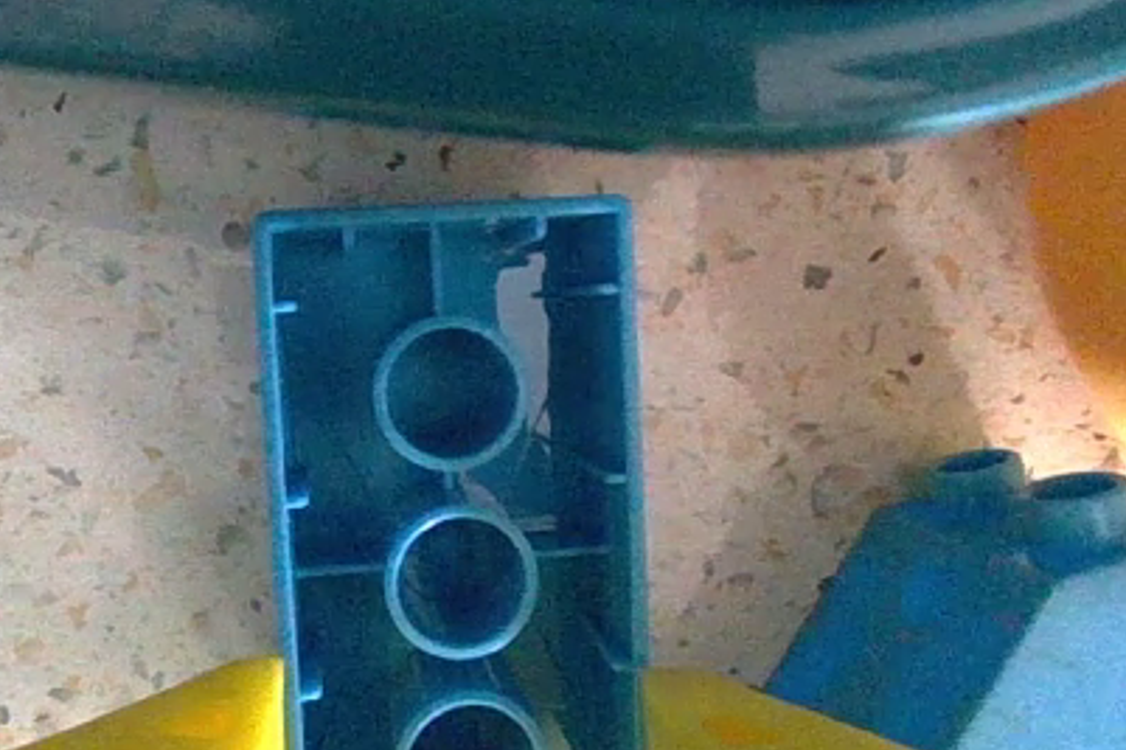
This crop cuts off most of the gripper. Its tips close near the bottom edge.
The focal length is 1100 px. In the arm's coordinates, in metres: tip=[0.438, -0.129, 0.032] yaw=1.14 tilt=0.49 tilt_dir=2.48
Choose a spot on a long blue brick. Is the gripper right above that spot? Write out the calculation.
Long blue brick: pixel (453, 554)
Where the gripper would land: (463, 719)
Error right in the image ≈ 0.001 m
Error up in the image ≈ 0.013 m
Image right, in the arm's axes = (cos(yaw), sin(yaw)) = (cos(1.14), sin(1.14)) = (0.418, 0.909)
Image up, in the arm's axes = (-sin(yaw), cos(yaw)) = (-0.909, 0.418)
Move = error right × image right + error up × image up = 0.001 × (0.418, 0.909) + 0.013 × (-0.909, 0.418) = (-0.011, 0.006) m
Target = tip + move = (0.438, -0.129) + (-0.011, 0.006) = (0.427, -0.123) m
Distance to move = √((-0.011)² + 0.006²) = 0.013 m
Lined up (within 0.02 m)? 0.013 < 0.02, so yes
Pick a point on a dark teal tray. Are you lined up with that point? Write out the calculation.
Dark teal tray: pixel (400, 23)
Where the gripper would land: (463, 719)
Error right in the image ≈ -0.008 m
Error up in the image ≈ 0.047 m
Image right, in the arm's axes = (cos(yaw), sin(yaw)) = (cos(1.14), sin(1.14)) = (0.418, 0.909)
Image up, in the arm's axes = (-sin(yaw), cos(yaw)) = (-0.909, 0.418)
Move = error right × image right + error up × image up = -0.008 × (0.418, 0.909) + 0.047 × (-0.909, 0.418) = (-0.046, 0.012) m
Target = tip + move = (0.438, -0.129) + (-0.046, 0.012) = (0.392, -0.117) m
Distance to move = √((-0.046)² + 0.012²) = 0.048 m
Lined up (within 0.02 m)? 0.048 ≥ 0.02, so no
